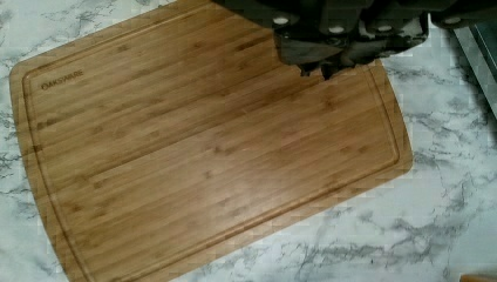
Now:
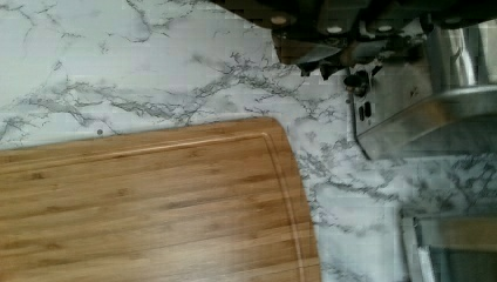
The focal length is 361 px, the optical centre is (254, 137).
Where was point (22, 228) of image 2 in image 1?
[124, 92]
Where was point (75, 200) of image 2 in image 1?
[161, 60]
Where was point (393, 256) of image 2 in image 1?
[444, 50]
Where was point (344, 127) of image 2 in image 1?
out of view
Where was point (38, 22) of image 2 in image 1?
out of view
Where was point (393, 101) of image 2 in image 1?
out of view
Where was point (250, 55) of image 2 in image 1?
out of view
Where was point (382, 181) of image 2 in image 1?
out of view
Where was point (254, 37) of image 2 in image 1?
out of view
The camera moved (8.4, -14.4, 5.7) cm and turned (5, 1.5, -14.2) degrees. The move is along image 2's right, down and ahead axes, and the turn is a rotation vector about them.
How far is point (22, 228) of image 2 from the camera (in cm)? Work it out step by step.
In image 1: (124, 92)
Lens distortion: small
With the camera's turn undone = (124, 92) rotated by (-5, -1.5, 14.2) degrees = (126, 92)
Shift in y = 92 - 228 = -136 px
Pixels from centre = 92 - 137 = -45 px
Depth = (focal length × move down - pixels from centre × move ahead) / shift = (361 × (-14.4) - (-45) × 5.7) / (-136) = (-5198.4 - (-256.5)) / (-136) = -4941.9 / (-136) = 36.3 cm
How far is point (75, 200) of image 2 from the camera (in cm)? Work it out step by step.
In image 1: (161, 60)
Lens distortion: small
With the camera's turn undone = (161, 60) rotated by (-5, -1.5, 14.2) degrees = (170, 70)
Shift in y = 70 - 200 = -130 px
Pixels from centre = 70 - 137 = -67 px
Depth = (focal length × move down - pixels from centre × move ahead) / shift = (361 × (-14.4) - (-67) × 5.7) / (-130) = (-5198.4 - (-381.9)) / (-130) = -4816.5 / (-130) = 37.0 cm
